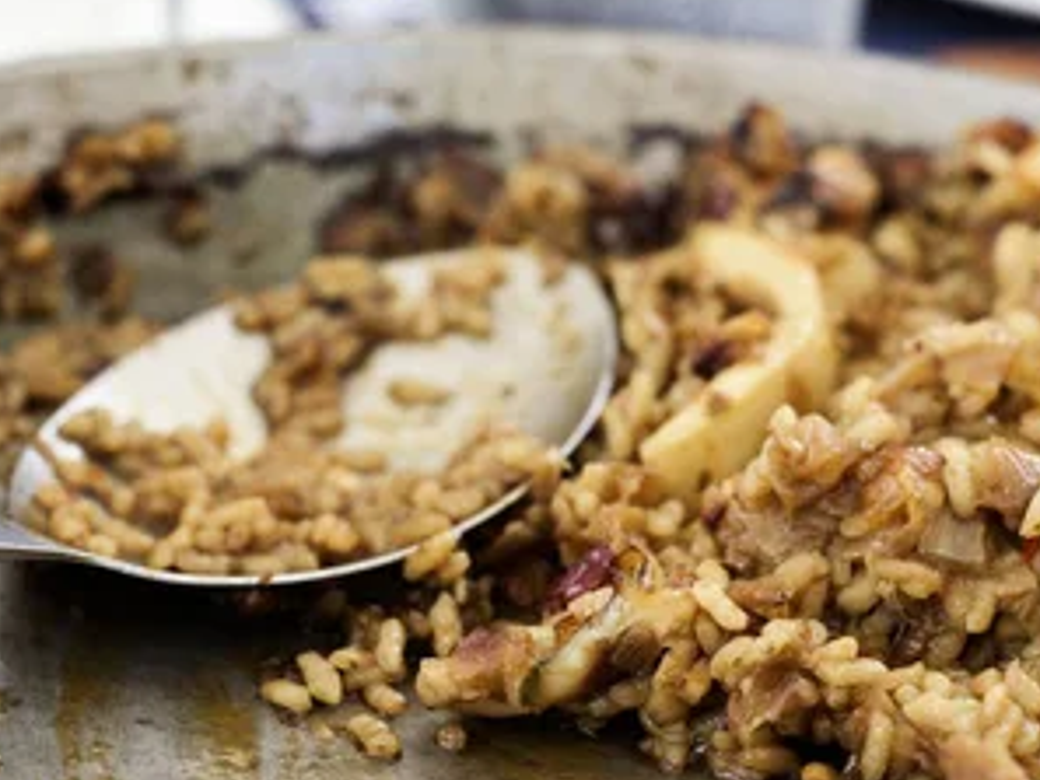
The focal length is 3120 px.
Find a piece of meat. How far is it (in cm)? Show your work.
Pixel: (555, 652)
Opposite edges: (421, 701), (695, 603)
Size in the image = √((695 - 421)² + (701 - 603)²) = 291 px
Physical size ≈ 3.5 cm
Distance from the camera = focal length × physical size / size in the image = 3120 × 3.5 / 291 = 37.5 cm
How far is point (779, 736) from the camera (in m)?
0.38
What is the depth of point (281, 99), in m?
0.47
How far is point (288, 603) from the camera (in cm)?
40.6
